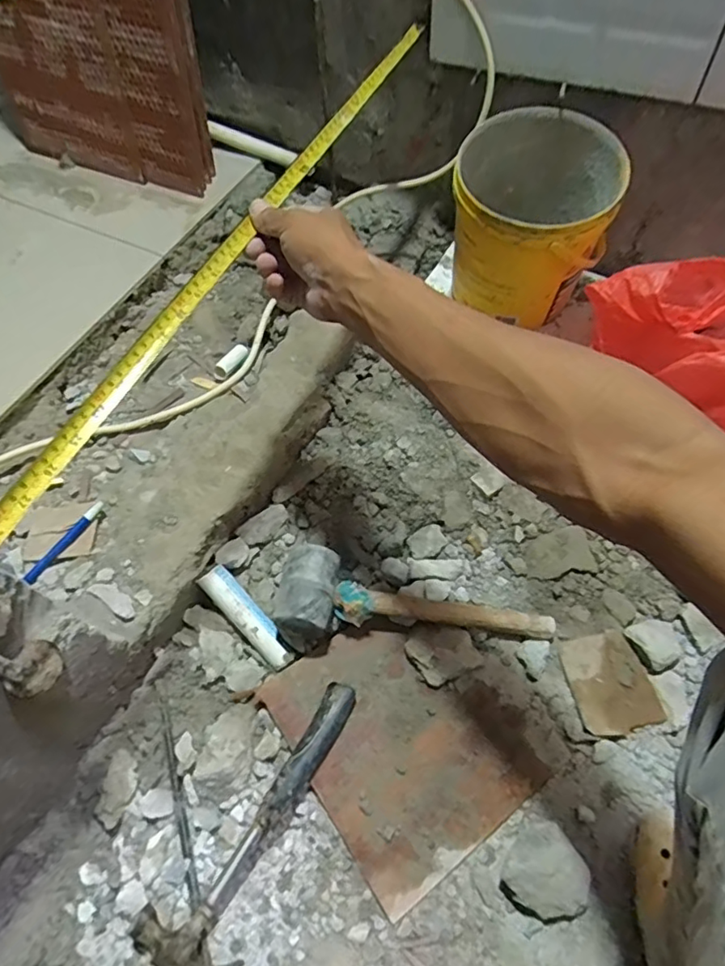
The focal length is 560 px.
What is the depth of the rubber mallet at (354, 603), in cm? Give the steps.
Edges: (289, 554), (552, 636)
Real size ≈ 29.5 cm
Apparent size = √((552 - 289)² + (636 - 554)²) = 275 px
Distance from the camera = focal length · real size / apparent size = 560 · 29.5 / 275 = 60.1 cm
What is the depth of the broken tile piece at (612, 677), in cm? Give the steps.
Edges: (590, 635), (627, 735)
Real size ≈ 11.6 cm
Apparent size = √((627 - 590)² + (735 - 635)²) = 107 px
Distance from the camera = focal length · real size / apparent size = 560 · 11.6 / 107 = 60.7 cm
